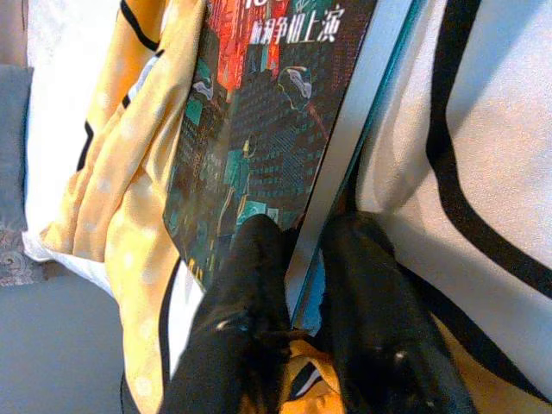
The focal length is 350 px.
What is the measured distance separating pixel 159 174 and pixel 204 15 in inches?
3.67

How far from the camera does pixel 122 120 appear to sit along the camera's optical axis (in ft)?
0.695

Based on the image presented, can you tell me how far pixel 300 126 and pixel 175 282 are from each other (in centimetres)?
12.8

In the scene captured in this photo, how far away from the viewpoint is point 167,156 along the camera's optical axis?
8.44 inches

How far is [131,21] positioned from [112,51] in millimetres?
25

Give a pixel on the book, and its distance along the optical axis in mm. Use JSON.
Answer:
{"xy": [258, 129], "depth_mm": 126}

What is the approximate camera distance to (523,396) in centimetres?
6.9

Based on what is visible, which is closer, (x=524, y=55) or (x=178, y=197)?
(x=524, y=55)

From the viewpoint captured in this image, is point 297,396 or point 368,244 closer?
point 368,244

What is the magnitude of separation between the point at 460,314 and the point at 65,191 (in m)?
0.271

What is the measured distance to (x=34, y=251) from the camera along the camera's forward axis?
2.836 ft

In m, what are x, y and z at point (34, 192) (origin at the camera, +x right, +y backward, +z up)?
(-0.548, -0.793, 0.021)

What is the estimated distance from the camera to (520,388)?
6.9 centimetres

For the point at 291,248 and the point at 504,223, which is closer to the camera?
the point at 504,223

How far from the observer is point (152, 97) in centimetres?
19.7

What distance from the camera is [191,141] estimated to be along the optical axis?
195 mm

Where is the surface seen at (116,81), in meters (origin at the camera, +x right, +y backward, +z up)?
(-0.113, -0.250, 0.087)

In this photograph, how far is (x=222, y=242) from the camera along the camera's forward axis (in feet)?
0.493
